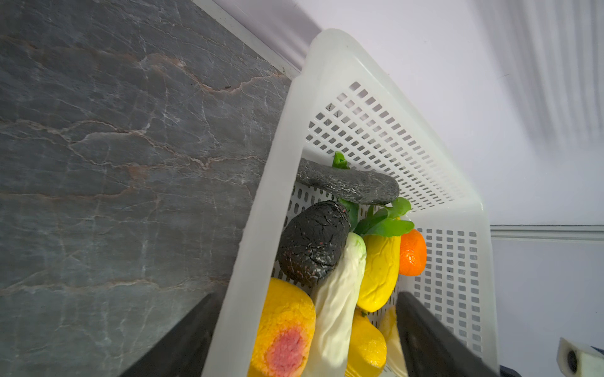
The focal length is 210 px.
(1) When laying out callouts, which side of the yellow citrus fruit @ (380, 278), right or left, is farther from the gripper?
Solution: right
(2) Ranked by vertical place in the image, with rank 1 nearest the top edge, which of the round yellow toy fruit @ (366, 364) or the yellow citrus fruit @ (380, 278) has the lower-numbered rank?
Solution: the yellow citrus fruit
